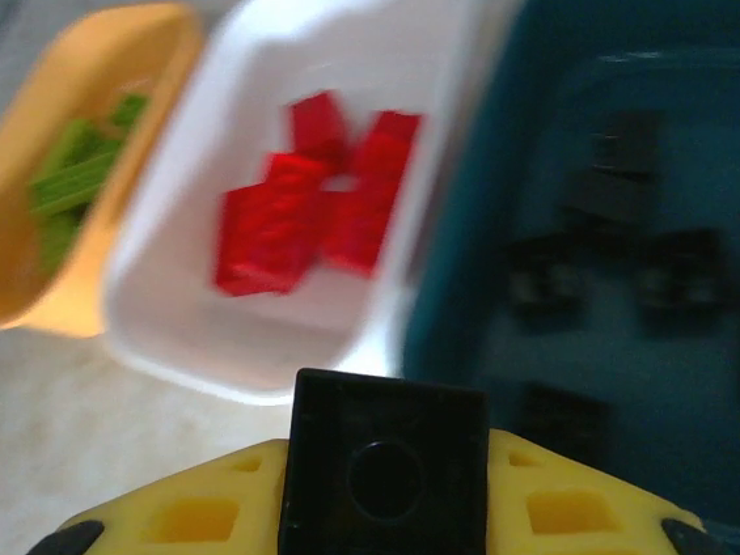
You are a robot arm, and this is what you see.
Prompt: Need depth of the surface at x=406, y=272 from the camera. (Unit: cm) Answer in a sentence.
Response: In camera coordinates, the surface at x=406, y=272 has a depth of 20.6 cm.

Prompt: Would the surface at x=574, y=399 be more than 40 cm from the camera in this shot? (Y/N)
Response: N

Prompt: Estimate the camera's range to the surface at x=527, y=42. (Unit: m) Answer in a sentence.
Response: The estimated depth of the surface at x=527, y=42 from the camera is 0.235 m.

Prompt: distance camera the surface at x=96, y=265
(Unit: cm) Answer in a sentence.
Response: Seen from the camera, the surface at x=96, y=265 lies at a depth of 29.6 cm.

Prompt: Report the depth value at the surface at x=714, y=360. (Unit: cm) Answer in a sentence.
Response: The distance from the camera to the surface at x=714, y=360 is 20.3 cm.

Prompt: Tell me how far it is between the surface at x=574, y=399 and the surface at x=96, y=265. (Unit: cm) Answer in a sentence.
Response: The segment joining the surface at x=574, y=399 and the surface at x=96, y=265 has a length of 26.2 cm.

